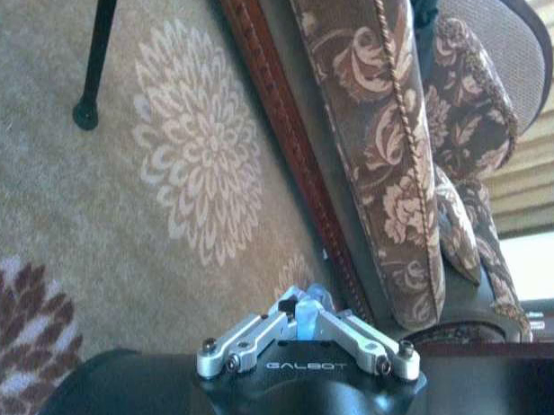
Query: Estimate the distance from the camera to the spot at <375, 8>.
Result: 58.2 cm
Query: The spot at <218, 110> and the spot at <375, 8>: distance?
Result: 41.1 cm
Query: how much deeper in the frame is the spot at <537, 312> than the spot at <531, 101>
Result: 54.2 cm
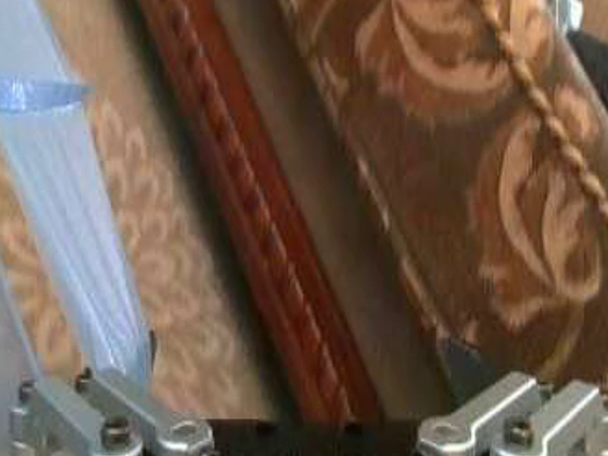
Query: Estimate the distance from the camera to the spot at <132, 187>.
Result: 72.9 cm
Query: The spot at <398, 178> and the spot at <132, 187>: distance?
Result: 33.7 cm
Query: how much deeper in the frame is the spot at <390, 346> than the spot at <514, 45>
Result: 11.2 cm
